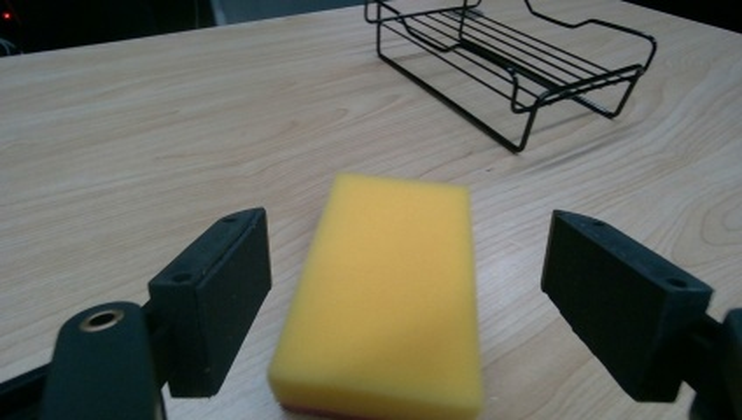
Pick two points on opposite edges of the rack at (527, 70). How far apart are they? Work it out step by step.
Real size ≈ 18.1 cm
Edge pixels: (406, 76), (639, 76)
Size in pixels = 639 − 406 = 233 px
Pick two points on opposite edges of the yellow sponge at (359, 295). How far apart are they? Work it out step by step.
Real size ≈ 6.7 cm
Edge pixels: (296, 294), (474, 298)
Size in pixels = √((474 − 296)² + (298 − 294)²) = 178 px
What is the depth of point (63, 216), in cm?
21.2
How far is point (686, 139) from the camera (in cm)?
28.6
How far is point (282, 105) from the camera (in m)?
0.307
